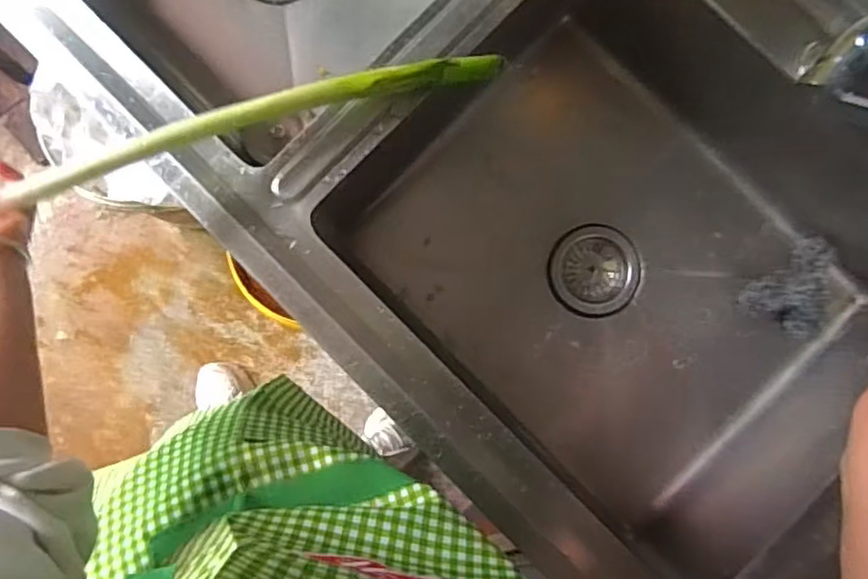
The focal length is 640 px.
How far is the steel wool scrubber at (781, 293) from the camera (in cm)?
73.2
